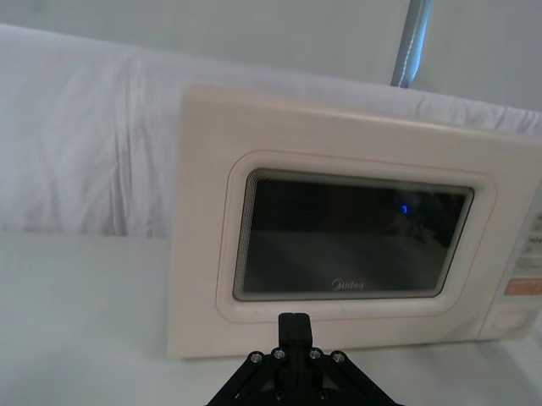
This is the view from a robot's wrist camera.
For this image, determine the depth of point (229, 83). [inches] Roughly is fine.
Roughly 23 inches.
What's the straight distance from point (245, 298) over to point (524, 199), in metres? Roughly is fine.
Best guess: 0.30 metres.
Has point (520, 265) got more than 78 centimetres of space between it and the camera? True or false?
false
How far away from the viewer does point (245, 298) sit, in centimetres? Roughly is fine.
I'd estimate 31 centimetres.
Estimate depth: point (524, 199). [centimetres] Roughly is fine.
I'd estimate 34 centimetres.
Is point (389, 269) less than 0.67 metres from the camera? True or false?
true
